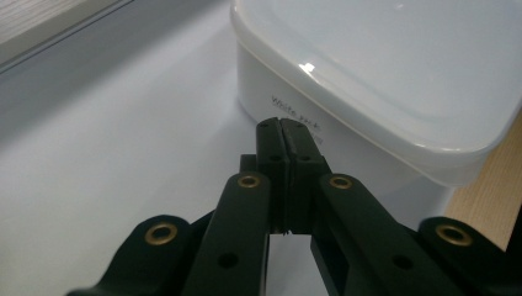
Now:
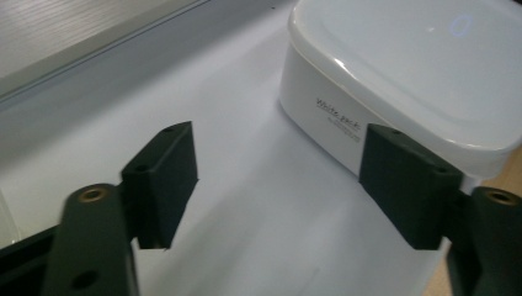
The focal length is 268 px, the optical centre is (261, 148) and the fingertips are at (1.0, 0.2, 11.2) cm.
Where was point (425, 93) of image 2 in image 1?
[391, 87]
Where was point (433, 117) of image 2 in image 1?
[400, 116]
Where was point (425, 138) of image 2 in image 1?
[388, 142]
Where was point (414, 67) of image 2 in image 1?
[380, 54]
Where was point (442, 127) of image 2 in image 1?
[410, 128]
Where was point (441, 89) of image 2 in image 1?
[410, 80]
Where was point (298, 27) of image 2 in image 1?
[241, 17]
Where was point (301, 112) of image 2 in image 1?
[259, 111]
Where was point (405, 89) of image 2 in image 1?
[368, 83]
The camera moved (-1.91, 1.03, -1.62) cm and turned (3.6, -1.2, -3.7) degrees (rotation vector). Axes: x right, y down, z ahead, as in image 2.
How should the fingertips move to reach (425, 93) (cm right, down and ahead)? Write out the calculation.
Match in image 1: (391, 87)
Lens distortion: small
With the camera's turn undone = (391, 87) rotated by (-3.6, 1.2, 3.7) degrees = (400, 113)
Shift in x = 400 - 425 = -25 px
Pixels from centre = 400 - 261 = 139 px
Depth = (focal length * move right - pixels from centre * move ahead) / shift = (268 * (-1.91) - 139 * (-1.62)) / (-25) = (-511.88 - (-225.18)) / (-25) = -286.7 / (-25) = 11.5 cm
Right of the camera = (x - centre x) * depth / focal length = (425 - 261) * 11.5 / 268 = 7.0 cm
Down from the camera = (y - centre y) * depth / focal length = (93 - 148) * 11.5 / 268 = -2.4 cm
From the fingertips = (right, down, depth) - fingertips = (7.0, -2.4, 11.5) - (1.0, 0.2, 11.2) = (6.0, -2.6, 0.3) cm
Between the fingers? no
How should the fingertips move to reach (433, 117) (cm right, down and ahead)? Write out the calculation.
Match in image 1: (400, 116)
Lens distortion: small
With the camera's turn undone = (400, 116) rotated by (-3.6, 1.2, 3.7) degrees = (408, 142)
Shift in x = 408 - 433 = -25 px
Pixels from centre = 408 - 261 = 147 px
Depth = (focal length * move right - pixels from centre * move ahead) / shift = (268 * (-1.91) - 147 * (-1.62)) / (-25) = (-511.88 - (-238.14)) / (-25) = -273.74 / (-25) = 10.9 cm
Right of the camera = (x - centre x) * depth / focal length = (433 - 261) * 10.9 / 268 = 7.0 cm
Down from the camera = (y - centre y) * depth / focal length = (117 - 148) * 10.9 / 268 = -1.3 cm
From the fingertips = (right, down, depth) - fingertips = (7.0, -1.3, 10.9) - (1.0, 0.2, 11.2) = (6.0, -1.5, -0.3) cm
Between the fingers? no
